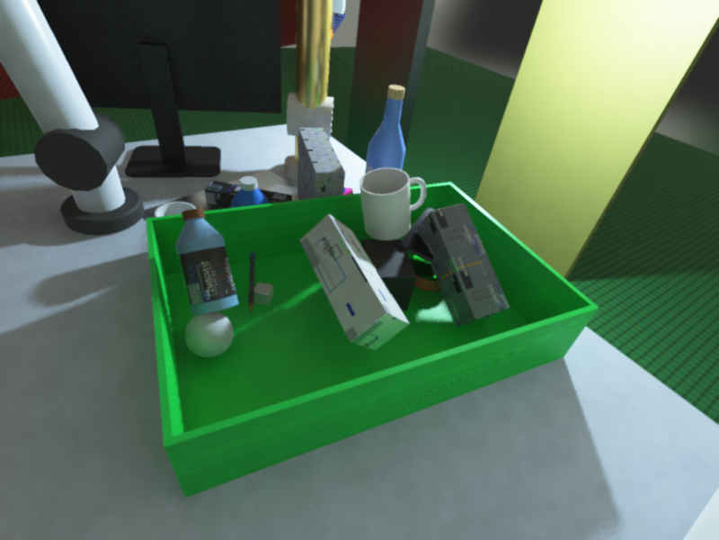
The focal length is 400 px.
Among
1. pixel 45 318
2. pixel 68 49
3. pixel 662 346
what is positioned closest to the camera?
pixel 45 318

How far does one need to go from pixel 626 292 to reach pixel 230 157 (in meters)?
1.86

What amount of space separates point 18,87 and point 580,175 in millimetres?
1812

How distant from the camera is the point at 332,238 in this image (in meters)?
0.62

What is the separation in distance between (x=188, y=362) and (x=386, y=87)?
199.7 centimetres

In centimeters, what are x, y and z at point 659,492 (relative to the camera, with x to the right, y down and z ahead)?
(38.9, 28.9, 51.4)

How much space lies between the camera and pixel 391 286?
66.4 cm

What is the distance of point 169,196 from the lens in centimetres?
91.2

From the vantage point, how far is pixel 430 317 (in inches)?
27.81

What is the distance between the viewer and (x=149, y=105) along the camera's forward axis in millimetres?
935

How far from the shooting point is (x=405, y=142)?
7.430ft

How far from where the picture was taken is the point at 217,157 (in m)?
1.07

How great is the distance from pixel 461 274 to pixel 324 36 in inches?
23.69

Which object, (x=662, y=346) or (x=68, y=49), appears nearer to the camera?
(x=68, y=49)

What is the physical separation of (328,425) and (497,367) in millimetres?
266

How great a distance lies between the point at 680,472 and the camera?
1.765ft

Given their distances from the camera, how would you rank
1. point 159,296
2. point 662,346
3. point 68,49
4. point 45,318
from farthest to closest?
point 662,346, point 68,49, point 45,318, point 159,296

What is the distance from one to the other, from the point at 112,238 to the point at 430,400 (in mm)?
667

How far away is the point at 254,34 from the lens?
893 millimetres

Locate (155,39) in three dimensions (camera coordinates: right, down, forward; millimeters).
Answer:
(-442, -498, 855)

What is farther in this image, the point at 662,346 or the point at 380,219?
the point at 662,346

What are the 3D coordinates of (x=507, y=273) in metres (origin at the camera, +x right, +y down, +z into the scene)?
(0.280, 0.006, 0.749)
